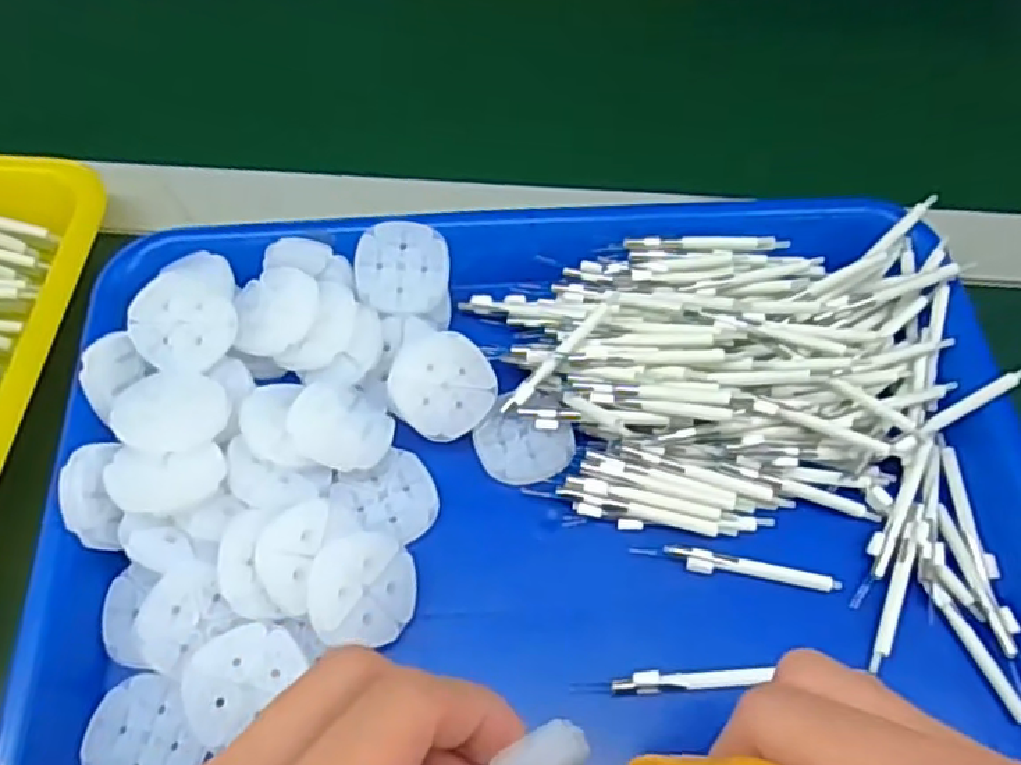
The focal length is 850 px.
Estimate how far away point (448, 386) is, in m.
0.298
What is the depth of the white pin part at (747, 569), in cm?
28.8
